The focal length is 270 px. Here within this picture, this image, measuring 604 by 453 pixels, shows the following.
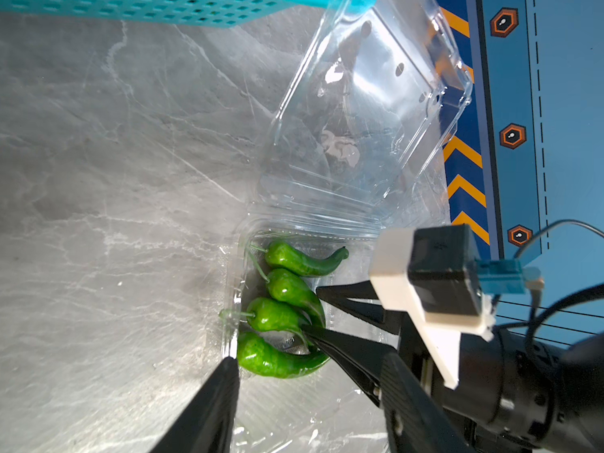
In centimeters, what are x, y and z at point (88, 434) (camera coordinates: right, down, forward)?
(-11.1, 10.1, 15.1)

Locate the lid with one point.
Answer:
(357, 116)

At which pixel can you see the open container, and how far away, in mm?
[237,302], 211 mm

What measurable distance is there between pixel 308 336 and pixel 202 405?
0.539 ft

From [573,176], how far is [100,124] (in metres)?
0.69

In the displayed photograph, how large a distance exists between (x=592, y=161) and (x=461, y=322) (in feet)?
1.84

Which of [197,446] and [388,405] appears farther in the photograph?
[388,405]

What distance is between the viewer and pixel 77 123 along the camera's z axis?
0.14 m

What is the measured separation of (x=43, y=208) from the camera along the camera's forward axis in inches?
5.40

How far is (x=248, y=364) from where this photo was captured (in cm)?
20.0

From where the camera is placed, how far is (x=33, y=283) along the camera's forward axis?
0.14 meters

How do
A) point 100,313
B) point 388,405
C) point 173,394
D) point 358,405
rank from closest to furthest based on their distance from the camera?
1. point 388,405
2. point 100,313
3. point 173,394
4. point 358,405

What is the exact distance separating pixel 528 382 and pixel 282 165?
8.77 inches

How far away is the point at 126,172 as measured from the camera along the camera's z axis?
16.0 centimetres

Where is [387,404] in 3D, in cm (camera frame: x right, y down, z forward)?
(3.0, 5.8, 9.6)

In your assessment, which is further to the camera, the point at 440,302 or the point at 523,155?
the point at 523,155

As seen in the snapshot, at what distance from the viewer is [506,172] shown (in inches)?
21.26

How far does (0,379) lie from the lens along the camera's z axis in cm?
12.9

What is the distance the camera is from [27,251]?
0.13 metres
